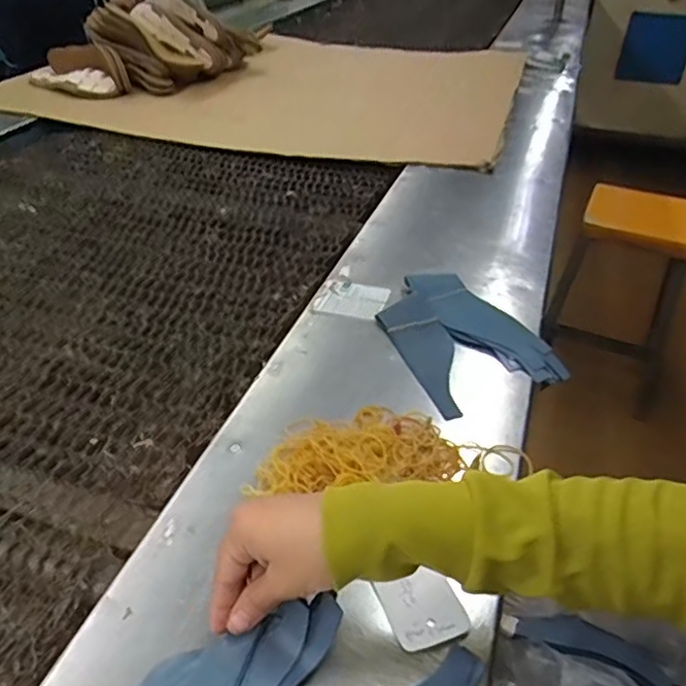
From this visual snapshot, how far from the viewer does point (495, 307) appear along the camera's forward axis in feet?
2.329

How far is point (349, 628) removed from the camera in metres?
0.413

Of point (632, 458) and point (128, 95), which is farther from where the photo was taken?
point (632, 458)

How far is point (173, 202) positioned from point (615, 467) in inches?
54.95

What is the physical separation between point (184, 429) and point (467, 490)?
341mm

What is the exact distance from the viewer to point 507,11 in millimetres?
2201

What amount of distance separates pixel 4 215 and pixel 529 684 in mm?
1091

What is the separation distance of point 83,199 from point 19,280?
24.0cm

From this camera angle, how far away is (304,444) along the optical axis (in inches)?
20.66

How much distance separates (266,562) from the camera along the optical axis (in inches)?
14.04

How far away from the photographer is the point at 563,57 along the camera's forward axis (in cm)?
163.5

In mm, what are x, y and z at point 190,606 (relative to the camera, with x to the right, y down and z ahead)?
(-104, 179, 421)

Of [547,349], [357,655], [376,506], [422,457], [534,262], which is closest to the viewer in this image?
[376,506]

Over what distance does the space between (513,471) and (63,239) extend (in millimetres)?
722

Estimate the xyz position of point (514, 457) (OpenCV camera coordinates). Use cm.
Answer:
(14.9, 10.0, 53.7)

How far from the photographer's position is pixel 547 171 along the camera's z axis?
1045mm

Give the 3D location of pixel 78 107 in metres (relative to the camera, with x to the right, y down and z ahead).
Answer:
(-0.556, -0.495, 1.299)

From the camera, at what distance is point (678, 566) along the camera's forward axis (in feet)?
1.059

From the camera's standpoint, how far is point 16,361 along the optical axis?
0.683 m

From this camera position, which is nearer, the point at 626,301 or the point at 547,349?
the point at 547,349

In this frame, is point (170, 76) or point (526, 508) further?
point (170, 76)

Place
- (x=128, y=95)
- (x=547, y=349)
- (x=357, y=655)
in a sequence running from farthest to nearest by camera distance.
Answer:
1. (x=128, y=95)
2. (x=547, y=349)
3. (x=357, y=655)

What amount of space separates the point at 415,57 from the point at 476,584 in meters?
1.525
